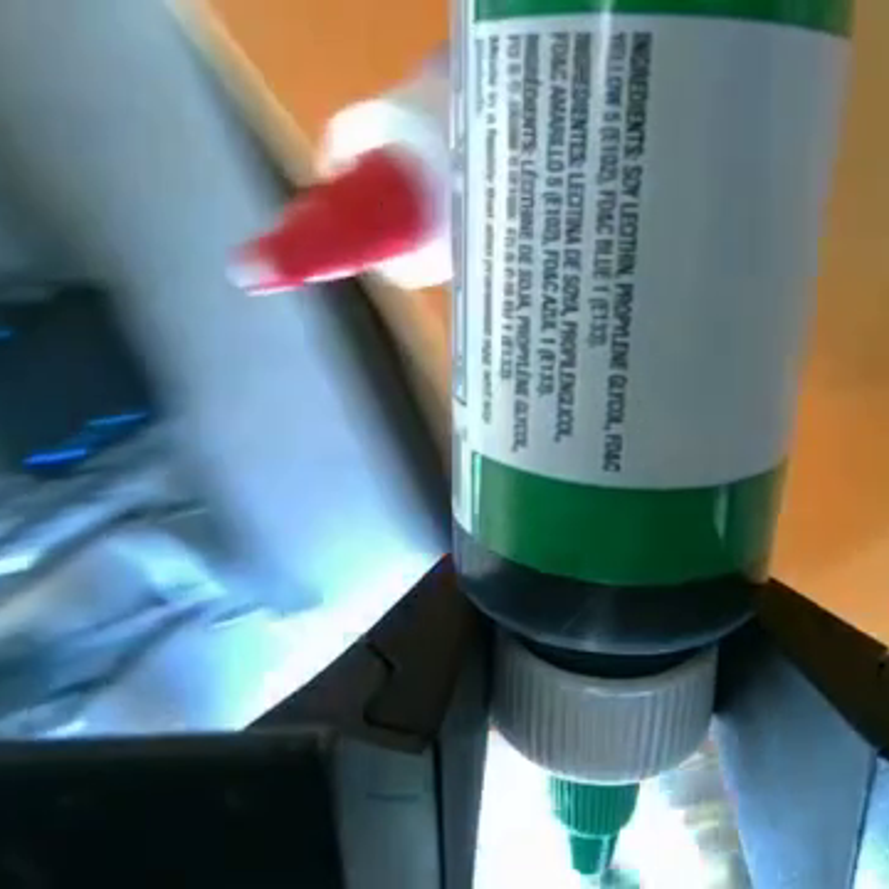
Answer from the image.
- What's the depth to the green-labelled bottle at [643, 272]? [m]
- 0.068 m
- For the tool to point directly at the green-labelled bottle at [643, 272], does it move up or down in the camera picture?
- Up
